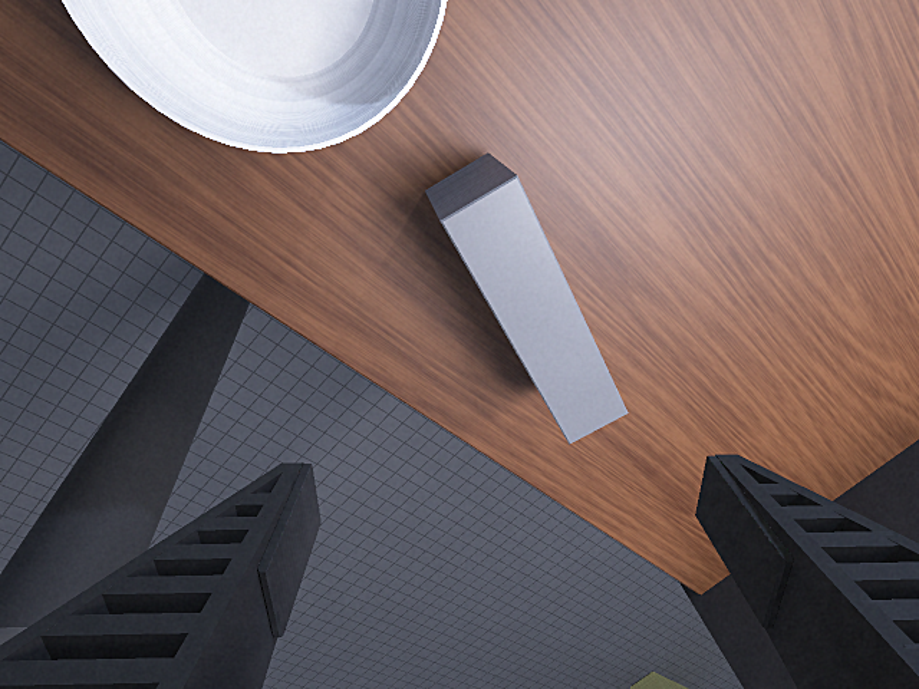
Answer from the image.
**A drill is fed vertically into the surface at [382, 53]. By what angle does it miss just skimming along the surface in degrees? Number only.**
42

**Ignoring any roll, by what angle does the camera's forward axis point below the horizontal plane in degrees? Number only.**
59

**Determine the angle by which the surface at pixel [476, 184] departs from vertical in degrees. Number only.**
0

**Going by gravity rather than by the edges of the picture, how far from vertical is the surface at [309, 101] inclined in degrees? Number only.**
44

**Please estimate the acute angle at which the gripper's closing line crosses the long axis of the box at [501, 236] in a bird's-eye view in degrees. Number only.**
63

